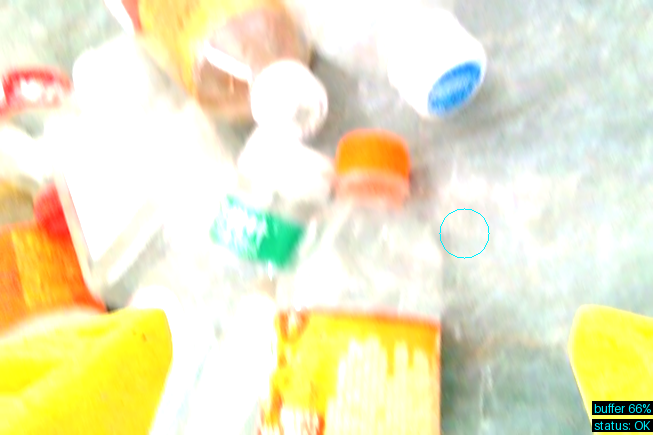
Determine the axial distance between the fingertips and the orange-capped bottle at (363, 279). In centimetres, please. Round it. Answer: Approximately 5 cm.
